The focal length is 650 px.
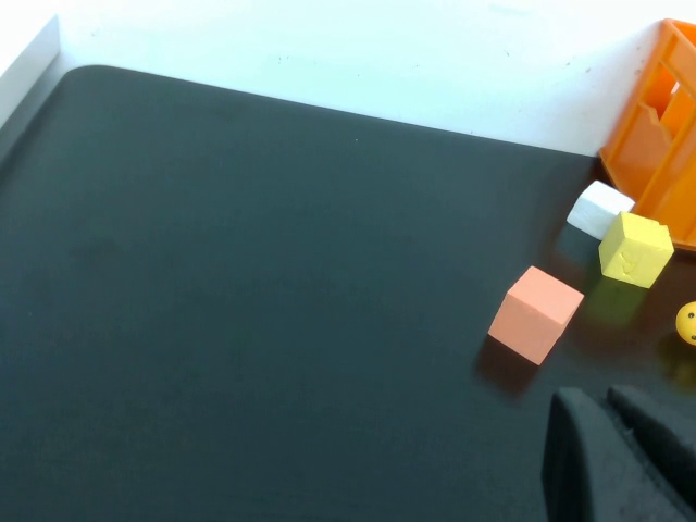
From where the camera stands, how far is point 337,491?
1.031 feet

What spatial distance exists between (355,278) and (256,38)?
0.271 metres

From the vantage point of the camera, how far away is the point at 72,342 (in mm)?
352

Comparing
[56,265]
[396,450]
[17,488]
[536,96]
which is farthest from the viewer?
[536,96]

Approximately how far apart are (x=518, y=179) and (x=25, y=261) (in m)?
0.399

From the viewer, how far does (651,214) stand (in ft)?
1.742

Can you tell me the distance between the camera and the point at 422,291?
1.440 ft

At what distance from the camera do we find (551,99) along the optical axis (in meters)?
0.609

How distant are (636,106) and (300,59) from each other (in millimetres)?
301

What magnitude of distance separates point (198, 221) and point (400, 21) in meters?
0.262

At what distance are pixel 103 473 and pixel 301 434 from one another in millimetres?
94

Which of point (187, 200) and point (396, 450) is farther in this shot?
point (187, 200)

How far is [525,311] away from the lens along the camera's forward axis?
392 mm

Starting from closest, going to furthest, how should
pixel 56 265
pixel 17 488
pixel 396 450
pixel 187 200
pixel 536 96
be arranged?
1. pixel 17 488
2. pixel 396 450
3. pixel 56 265
4. pixel 187 200
5. pixel 536 96

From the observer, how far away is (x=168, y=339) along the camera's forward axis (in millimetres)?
365

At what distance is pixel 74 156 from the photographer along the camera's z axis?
482 mm

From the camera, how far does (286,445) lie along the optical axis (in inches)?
12.92

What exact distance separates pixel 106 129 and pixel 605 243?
15.63 inches

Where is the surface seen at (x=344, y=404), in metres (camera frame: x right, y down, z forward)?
(0.000, 0.072, 0.354)

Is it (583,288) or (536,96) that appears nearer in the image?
(583,288)

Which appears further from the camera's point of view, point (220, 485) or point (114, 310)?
point (114, 310)

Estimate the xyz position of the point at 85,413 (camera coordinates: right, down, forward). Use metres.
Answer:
(-0.125, 0.069, 0.320)

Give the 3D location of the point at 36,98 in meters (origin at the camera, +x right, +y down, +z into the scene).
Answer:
(-0.258, -0.145, 0.556)
